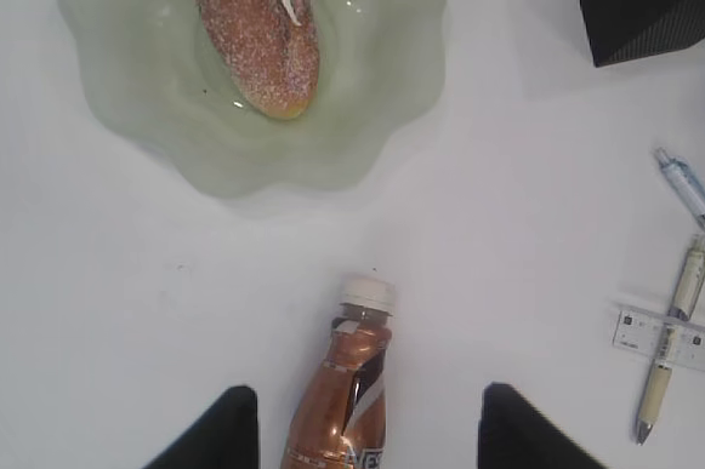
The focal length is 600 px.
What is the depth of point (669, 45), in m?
0.397
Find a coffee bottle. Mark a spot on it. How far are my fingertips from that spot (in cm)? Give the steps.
Where the fingertips would meet: at (368, 428), depth ≈ 12.0 cm
Coffee bottle: at (333, 459), depth ≈ 33.3 cm
Ahead = object depth - fingertip depth = 33.3 - 12.0 = 21.3 cm
Right of the fingertips ≈ -1.6 cm
Down from the fingertips ≈ 7.3 cm
Distance = √(ahead² + right² + down²) = √(21.3² + (-1.6)² + 7.3²) = 22.6 cm
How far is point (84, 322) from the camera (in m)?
0.377
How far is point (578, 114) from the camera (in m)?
0.408
